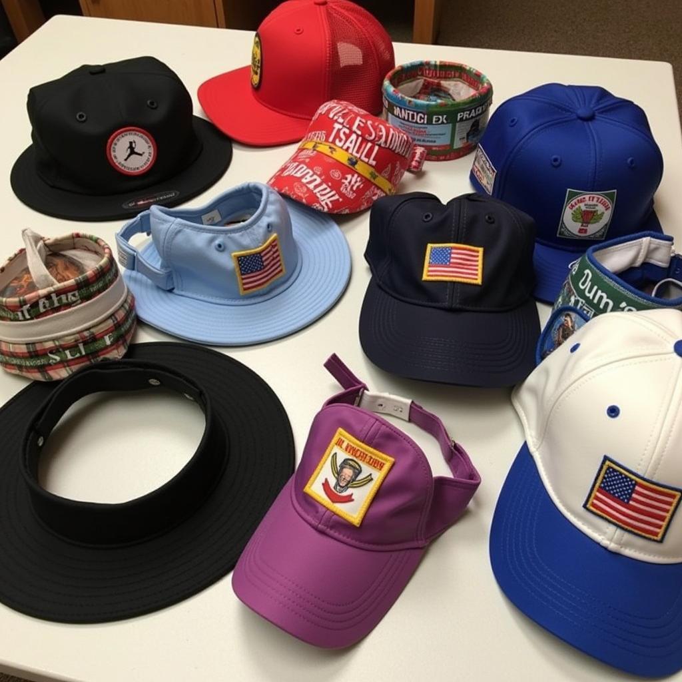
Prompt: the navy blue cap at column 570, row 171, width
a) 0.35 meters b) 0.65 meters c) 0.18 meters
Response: c)

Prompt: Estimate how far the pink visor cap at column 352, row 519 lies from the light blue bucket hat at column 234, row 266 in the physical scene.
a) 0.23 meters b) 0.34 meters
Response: b)

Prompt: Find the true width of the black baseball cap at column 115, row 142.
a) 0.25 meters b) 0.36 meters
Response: a)

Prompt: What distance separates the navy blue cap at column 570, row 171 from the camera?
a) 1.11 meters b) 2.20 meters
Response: a)

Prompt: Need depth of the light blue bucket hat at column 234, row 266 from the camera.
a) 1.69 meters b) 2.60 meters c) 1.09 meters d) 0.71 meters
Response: c)

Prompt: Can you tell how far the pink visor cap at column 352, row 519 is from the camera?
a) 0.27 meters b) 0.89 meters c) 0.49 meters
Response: b)

